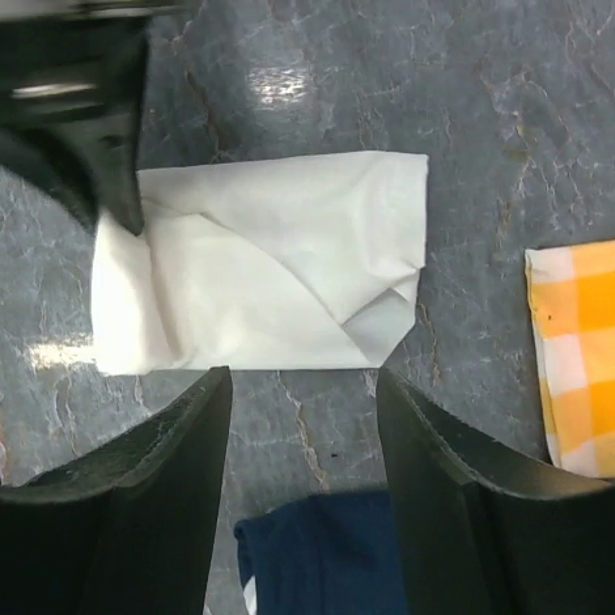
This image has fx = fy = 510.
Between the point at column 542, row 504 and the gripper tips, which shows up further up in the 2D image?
The gripper tips.
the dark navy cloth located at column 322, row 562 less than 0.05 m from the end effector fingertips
No.
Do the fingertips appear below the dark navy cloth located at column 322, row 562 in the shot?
No.
